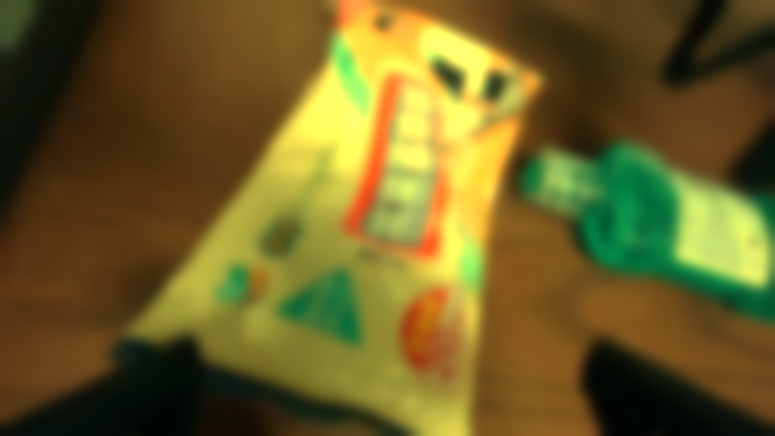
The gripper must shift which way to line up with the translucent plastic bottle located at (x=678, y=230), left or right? right
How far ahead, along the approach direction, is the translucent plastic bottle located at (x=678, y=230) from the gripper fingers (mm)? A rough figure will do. 110
